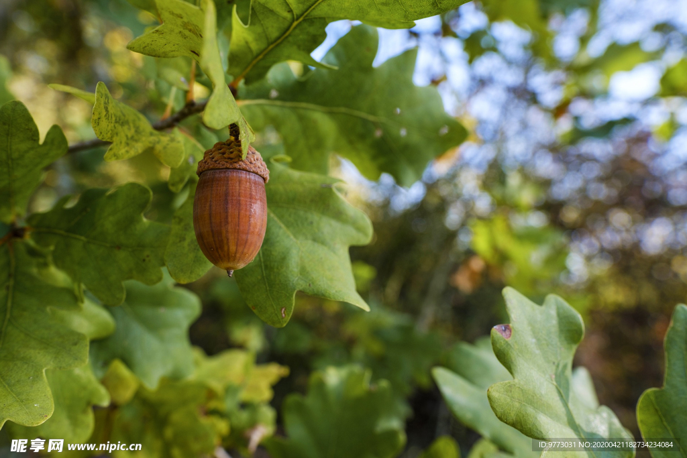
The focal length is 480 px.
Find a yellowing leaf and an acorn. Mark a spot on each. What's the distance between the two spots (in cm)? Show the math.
Yellowing leaf: at (131, 131), depth ≈ 10.7 cm
Acorn: at (230, 204), depth ≈ 9.8 cm
Gap in the image plane ≈ 2.9 cm
Depth gap = 10.7 - 9.8 = 0.9 cm
Straight-line distance = √(gap in the image plane² + depth gap²) = √(2.9² + 0.9²) = 3.0 cm
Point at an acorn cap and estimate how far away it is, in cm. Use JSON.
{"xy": [233, 159], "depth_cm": 10.1}
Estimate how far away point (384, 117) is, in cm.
14.6
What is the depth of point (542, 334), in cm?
12.3
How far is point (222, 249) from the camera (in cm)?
9.6
